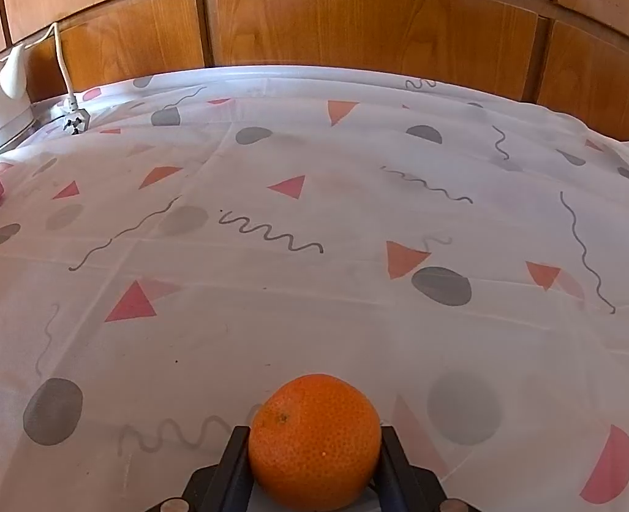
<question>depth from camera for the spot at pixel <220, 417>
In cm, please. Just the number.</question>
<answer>12.3</answer>
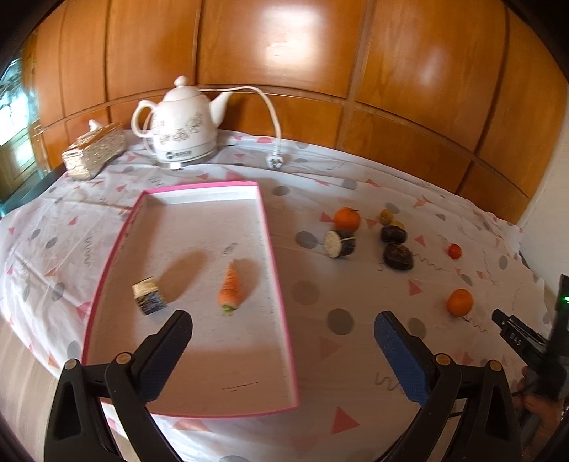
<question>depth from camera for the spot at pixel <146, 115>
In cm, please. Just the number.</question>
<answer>47.7</answer>
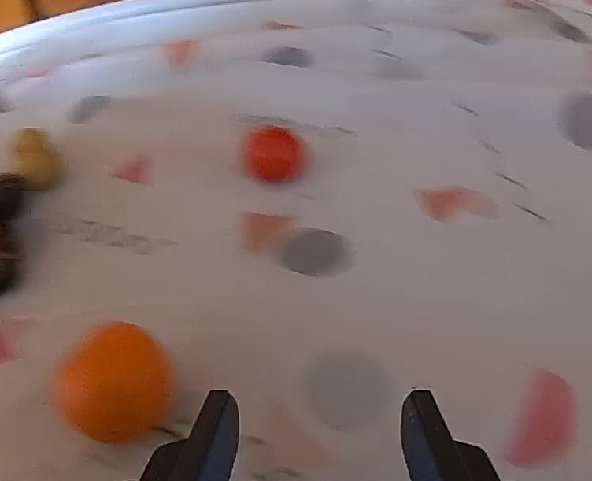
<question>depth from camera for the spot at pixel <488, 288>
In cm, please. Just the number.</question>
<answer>18.3</answer>
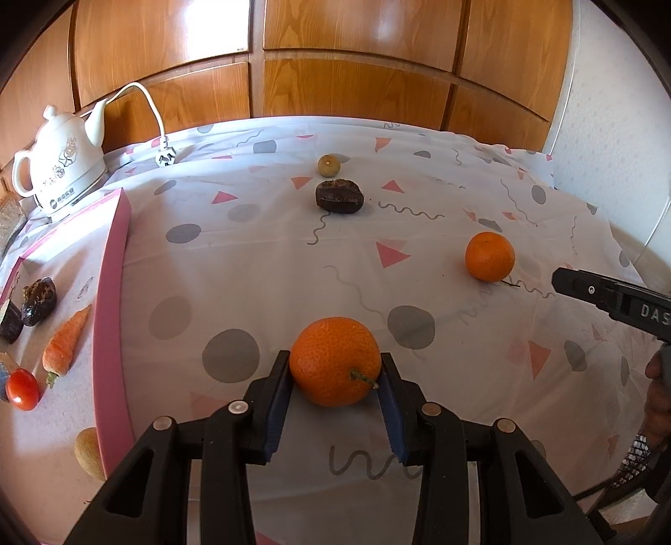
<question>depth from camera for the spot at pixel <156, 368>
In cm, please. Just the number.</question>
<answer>11.0</answer>
